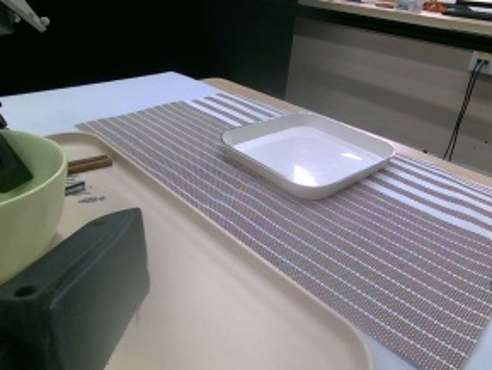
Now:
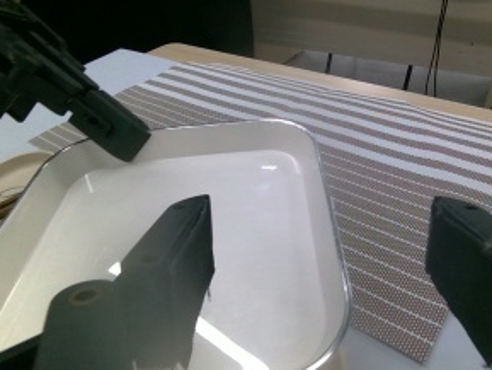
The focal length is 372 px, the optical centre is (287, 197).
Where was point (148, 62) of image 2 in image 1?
[198, 87]
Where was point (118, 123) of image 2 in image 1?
moved
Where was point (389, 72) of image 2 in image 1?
hidden
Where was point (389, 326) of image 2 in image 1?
[409, 344]
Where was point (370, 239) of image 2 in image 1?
[394, 266]
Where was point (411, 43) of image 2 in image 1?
[429, 130]
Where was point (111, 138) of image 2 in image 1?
moved
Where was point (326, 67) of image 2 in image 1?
hidden
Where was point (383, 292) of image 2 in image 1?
[405, 314]
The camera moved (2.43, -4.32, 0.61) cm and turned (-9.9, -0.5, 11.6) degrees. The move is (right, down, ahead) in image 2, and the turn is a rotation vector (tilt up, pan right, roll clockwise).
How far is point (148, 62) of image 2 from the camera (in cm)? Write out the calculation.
Match in image 1: (198, 87)
Lens distortion: small
Without the rotation = (198, 87) rotated by (9.9, 0.5, -11.6) degrees = (167, 35)
Disparity in y = 35 - 62 = -27 px
Pixels from centre = 35 - 197 = -162 px
Depth = (focal length * move down - pixels from centre * move ahead) / disparity = (372 * (-4.32) - (-162) * 0.61) / (-27) = (-1607.04 - (-98.82)) / (-27) = -1508.22 / (-27) = 55.9 cm
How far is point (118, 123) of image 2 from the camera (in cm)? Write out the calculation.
Match in image 1: it moved, so can't triangulate
Estimated depth ~ 20.8 cm
